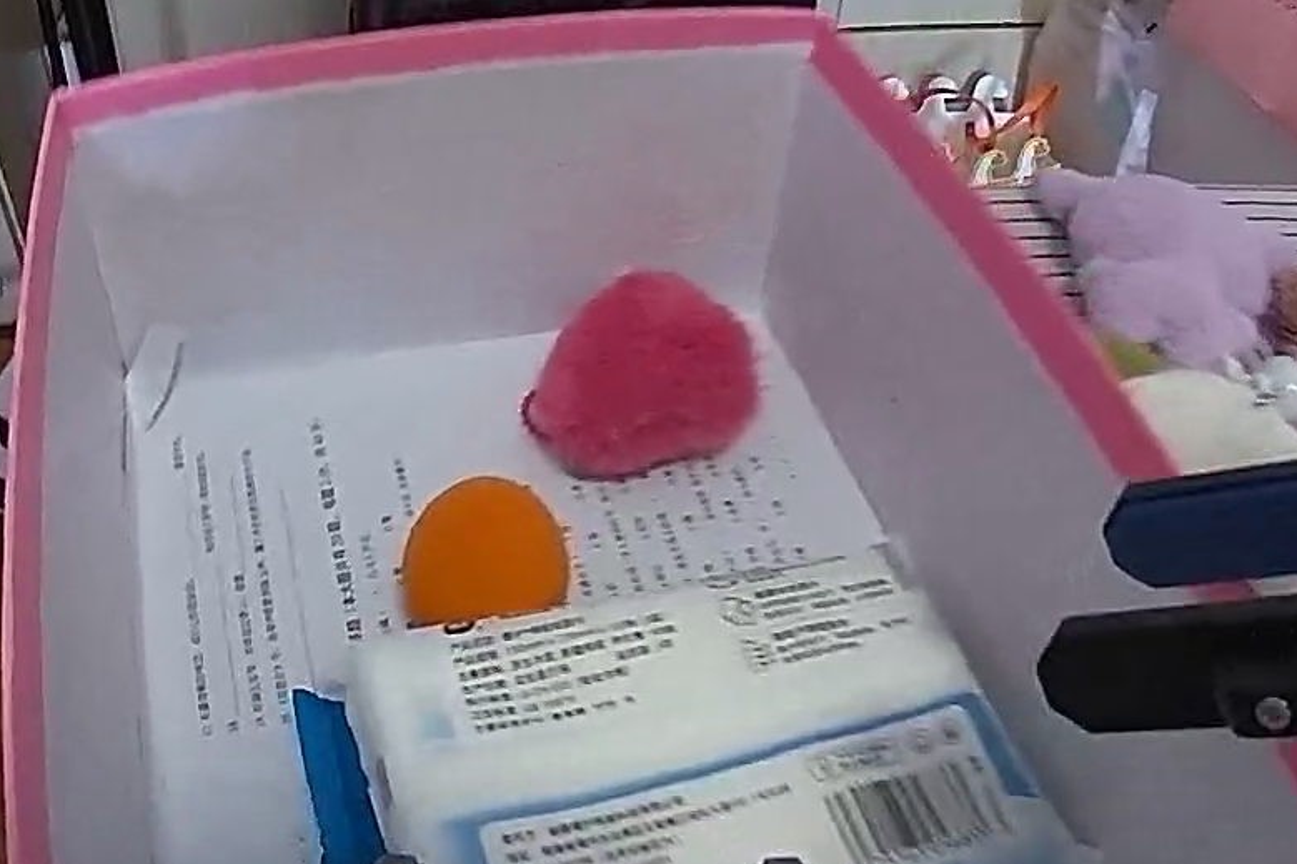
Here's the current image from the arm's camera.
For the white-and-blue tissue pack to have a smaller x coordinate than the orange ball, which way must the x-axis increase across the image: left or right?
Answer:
Left.
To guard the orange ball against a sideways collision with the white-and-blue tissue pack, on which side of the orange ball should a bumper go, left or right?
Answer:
Right.
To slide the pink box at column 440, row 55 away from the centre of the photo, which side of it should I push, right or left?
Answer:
Right.
